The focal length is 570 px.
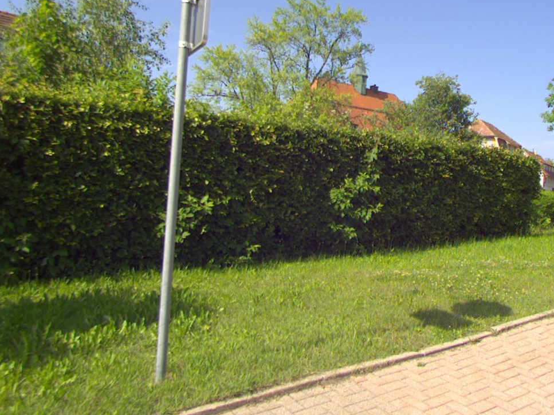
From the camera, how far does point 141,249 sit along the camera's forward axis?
24.9 ft

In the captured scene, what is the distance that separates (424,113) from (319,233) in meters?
21.4

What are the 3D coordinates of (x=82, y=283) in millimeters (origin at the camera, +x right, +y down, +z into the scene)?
(-2403, 904, 7397)

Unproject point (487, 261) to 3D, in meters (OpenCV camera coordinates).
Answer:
(3.29, 0.81, 8.63)

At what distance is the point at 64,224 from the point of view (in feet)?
23.1

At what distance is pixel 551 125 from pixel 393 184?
54.0 feet

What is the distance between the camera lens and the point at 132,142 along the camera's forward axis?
7.30m

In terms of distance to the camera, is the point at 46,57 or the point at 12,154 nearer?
the point at 12,154

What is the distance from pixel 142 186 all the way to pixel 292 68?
1512 inches

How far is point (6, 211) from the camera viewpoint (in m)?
6.60

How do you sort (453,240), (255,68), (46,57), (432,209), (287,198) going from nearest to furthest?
(287,198) < (46,57) < (432,209) < (453,240) < (255,68)

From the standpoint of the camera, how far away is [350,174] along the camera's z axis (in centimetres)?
980

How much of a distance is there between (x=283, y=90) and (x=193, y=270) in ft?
108

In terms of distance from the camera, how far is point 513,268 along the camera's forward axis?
7.80 m

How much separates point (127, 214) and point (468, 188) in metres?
7.74

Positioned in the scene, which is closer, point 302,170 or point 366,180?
point 302,170

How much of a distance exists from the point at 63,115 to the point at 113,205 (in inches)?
46.4

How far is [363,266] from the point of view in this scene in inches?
322

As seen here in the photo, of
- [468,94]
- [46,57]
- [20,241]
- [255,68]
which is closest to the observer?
[20,241]

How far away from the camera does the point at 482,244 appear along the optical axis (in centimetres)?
1071

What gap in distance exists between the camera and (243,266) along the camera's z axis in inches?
309

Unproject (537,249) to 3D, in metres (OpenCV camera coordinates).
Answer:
(4.78, 0.76, 10.06)
